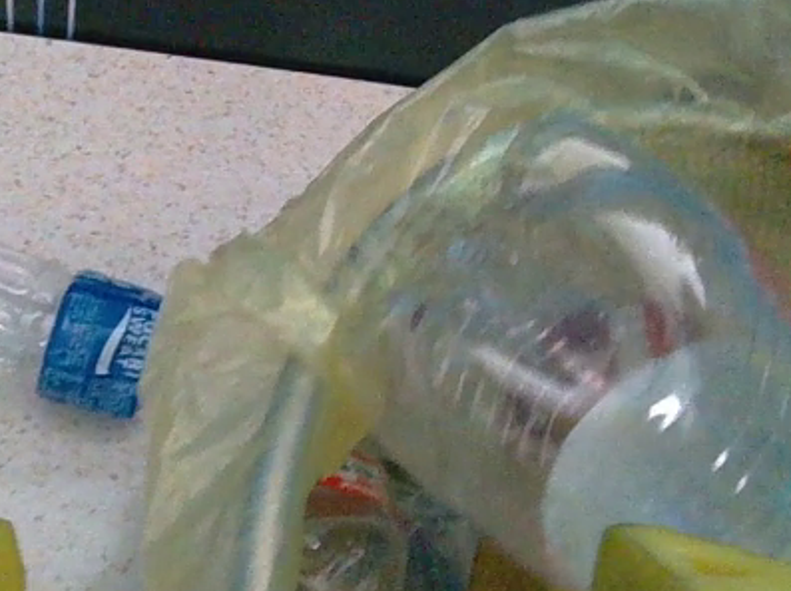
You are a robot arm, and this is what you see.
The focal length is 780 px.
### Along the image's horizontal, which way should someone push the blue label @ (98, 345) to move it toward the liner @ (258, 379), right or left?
Right.

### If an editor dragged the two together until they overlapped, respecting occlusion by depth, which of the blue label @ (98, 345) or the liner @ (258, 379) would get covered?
The blue label.

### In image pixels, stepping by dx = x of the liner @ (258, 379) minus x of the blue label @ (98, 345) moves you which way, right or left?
Right.

